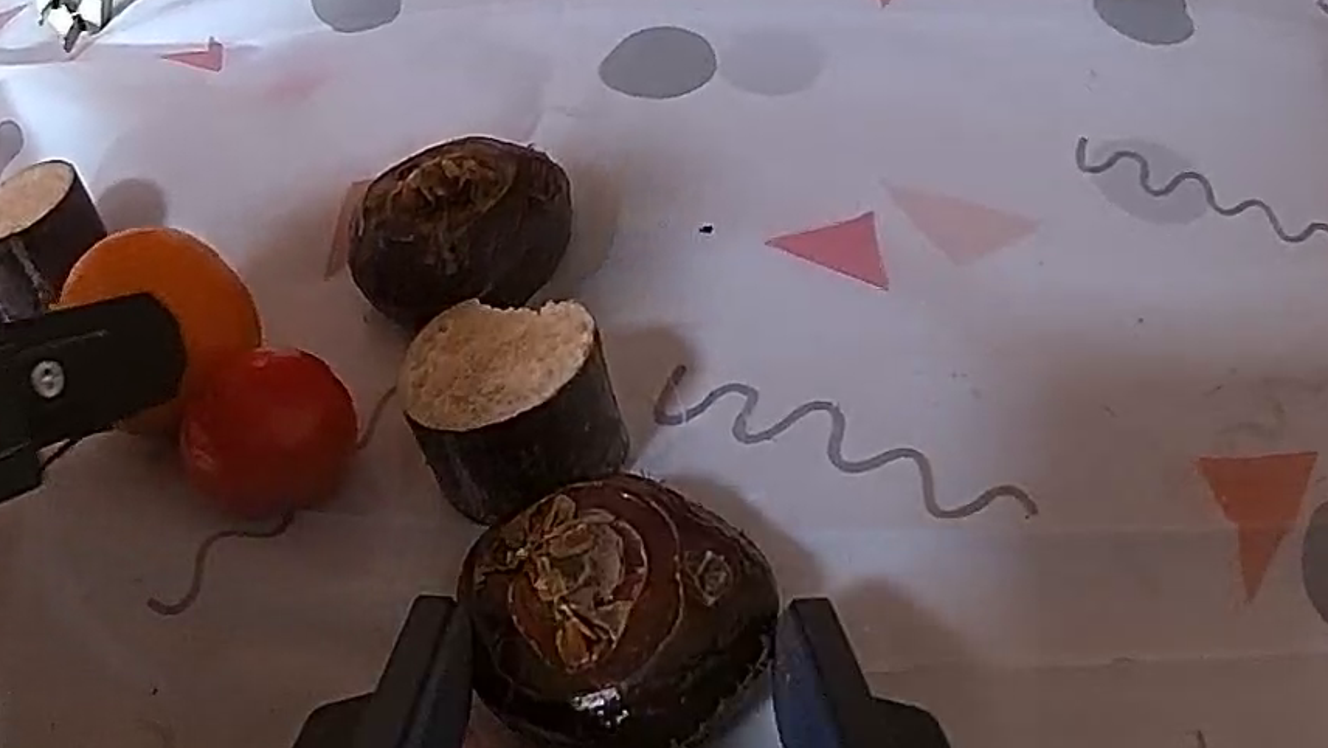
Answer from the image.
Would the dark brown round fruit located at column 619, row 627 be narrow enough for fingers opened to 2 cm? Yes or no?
No
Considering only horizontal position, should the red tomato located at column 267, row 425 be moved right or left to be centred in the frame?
Right
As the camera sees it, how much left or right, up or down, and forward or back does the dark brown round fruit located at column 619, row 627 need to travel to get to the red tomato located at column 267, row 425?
5.8 cm to the left; 2.3 cm up; 3.3 cm forward
